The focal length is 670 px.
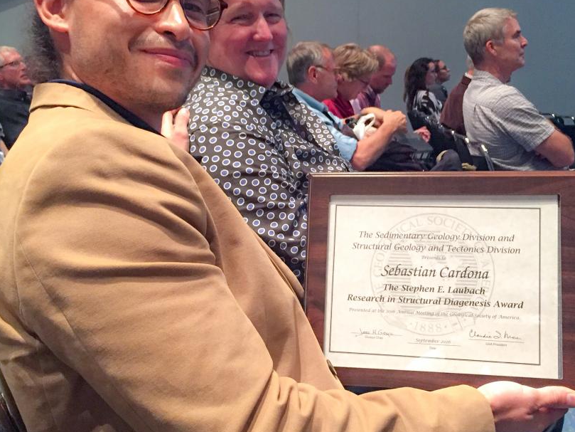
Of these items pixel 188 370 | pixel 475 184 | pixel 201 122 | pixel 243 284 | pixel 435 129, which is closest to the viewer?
pixel 188 370

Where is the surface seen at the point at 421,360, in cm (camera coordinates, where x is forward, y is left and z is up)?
(103, -21, -22)

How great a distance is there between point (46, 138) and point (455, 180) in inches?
24.1

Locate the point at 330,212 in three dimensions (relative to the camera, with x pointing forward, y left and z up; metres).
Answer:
(1.12, -0.07, 0.01)

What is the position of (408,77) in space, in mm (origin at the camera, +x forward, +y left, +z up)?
(6572, -1188, 1354)

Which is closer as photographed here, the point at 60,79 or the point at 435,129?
the point at 60,79

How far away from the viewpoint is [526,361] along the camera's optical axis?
3.21 ft

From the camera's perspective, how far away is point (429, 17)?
8.00 m

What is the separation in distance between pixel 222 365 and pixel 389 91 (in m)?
7.95

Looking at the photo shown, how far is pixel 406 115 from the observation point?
786cm

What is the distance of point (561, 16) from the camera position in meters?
7.91

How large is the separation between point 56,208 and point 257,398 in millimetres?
281

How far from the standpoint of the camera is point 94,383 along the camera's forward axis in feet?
2.29

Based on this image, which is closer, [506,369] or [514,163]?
[506,369]

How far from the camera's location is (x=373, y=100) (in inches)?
247

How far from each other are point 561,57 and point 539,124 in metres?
5.61

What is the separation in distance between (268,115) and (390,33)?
22.4ft

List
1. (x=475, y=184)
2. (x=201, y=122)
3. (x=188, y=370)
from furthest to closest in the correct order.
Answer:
(x=201, y=122) > (x=475, y=184) > (x=188, y=370)

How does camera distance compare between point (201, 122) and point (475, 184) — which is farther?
point (201, 122)

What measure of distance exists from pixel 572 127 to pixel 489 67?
1.92 meters

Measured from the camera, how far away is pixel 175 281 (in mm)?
705

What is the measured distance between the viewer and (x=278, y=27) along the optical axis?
1.73m

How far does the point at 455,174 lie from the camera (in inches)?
41.5
